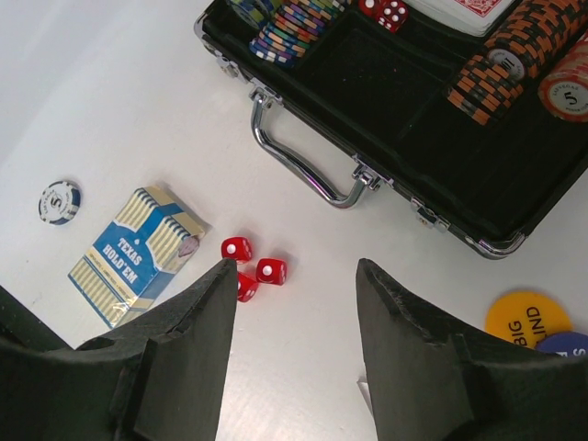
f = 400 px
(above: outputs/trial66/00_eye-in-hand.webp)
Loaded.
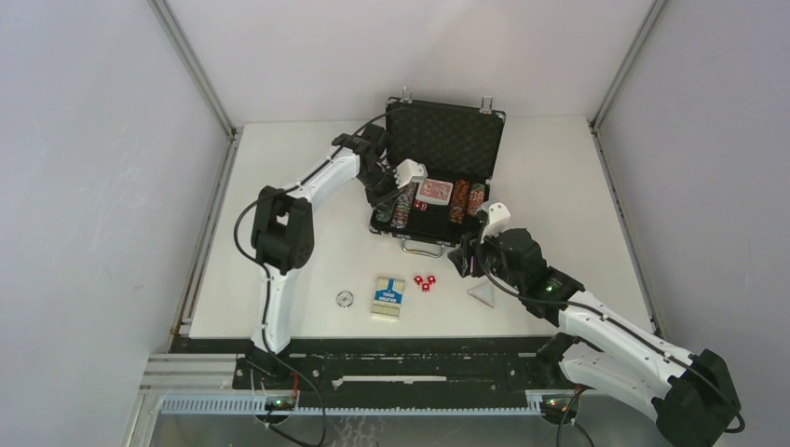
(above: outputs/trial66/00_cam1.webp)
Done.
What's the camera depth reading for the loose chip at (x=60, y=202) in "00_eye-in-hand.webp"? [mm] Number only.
361
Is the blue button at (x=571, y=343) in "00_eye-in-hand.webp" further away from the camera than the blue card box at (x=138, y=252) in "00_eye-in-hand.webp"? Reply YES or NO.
NO
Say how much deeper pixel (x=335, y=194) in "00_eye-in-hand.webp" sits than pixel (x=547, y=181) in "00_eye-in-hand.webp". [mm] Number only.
56
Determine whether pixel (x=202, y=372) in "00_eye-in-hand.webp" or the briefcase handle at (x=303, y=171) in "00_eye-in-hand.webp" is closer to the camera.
pixel (x=202, y=372) in "00_eye-in-hand.webp"
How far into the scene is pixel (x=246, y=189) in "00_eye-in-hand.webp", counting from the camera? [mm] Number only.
319
